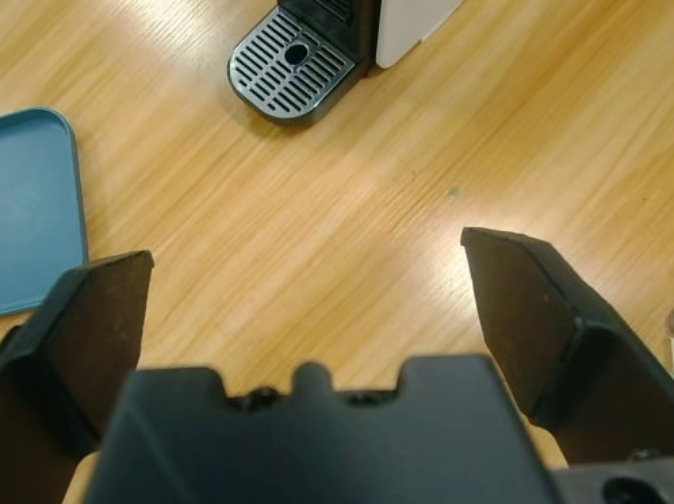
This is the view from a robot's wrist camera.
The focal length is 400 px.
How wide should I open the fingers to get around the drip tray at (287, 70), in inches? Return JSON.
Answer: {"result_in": 3.4}
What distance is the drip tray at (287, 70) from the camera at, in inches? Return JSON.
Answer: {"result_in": 12.0}
